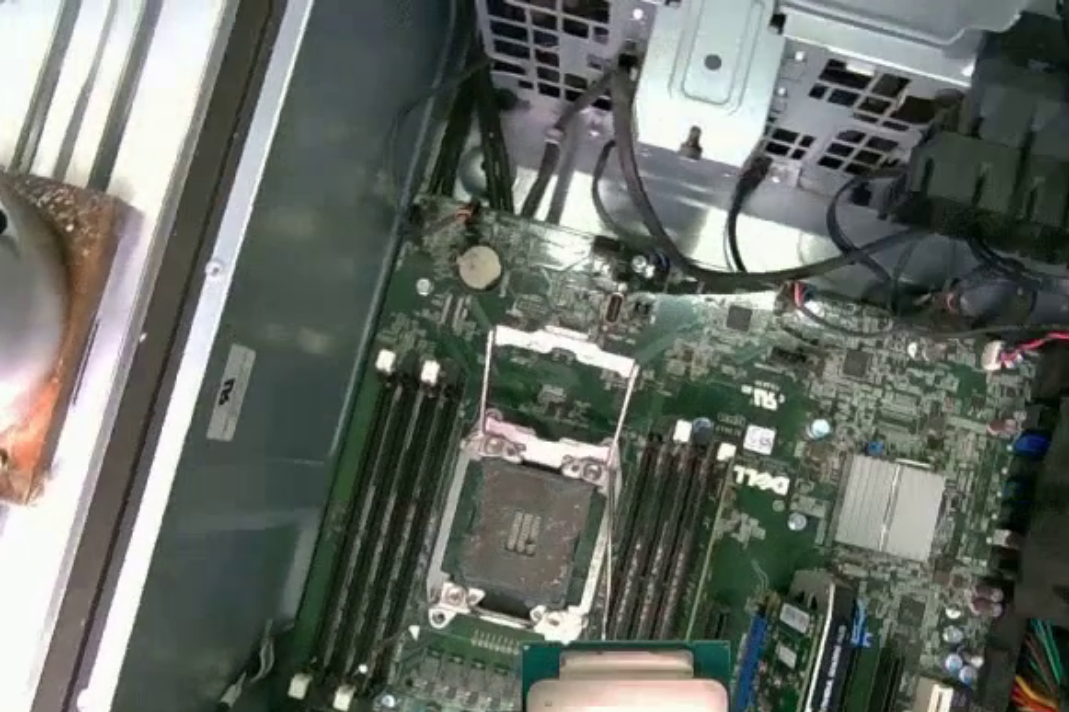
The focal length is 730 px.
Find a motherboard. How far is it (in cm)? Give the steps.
Pixel: (595, 451)
Edge pixels: (330, 502), (984, 655)
Span in the image = √((984 - 330)² + (655 - 502)²) = 672 px
Actual span ≈ 31.2 cm
Depth = focal length × actual span / span in the image = 730 × 31.2 / 672 = 33.9 cm
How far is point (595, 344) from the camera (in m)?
0.345
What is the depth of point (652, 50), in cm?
27.2
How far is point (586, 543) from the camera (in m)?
0.337
